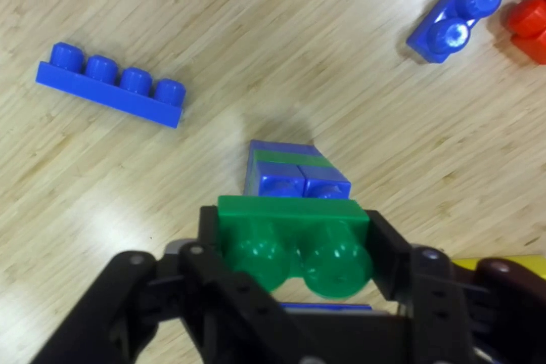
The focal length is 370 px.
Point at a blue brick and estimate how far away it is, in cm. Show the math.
Pixel: (327, 183)
Endpoints: (306, 181), (350, 183)
Span in pixels = √((350 - 306)² + (183 - 181)²) = 44 px
Actual span ≈ 3.1 cm
Distance = focal length × actual span / span in pixels = 370 × 3.1 / 44 = 26.1 cm
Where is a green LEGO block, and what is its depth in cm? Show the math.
Pixel: (269, 155)
Endpoints: (253, 155), (328, 160)
Span in pixels = √((328 - 253)² + (160 - 155)²) = 75 px
Actual span ≈ 6.3 cm
Distance = focal length × actual span / span in pixels = 370 × 6.3 / 75 = 31.1 cm
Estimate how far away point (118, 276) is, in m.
0.106
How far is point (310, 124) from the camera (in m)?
0.362
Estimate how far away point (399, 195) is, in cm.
38.4
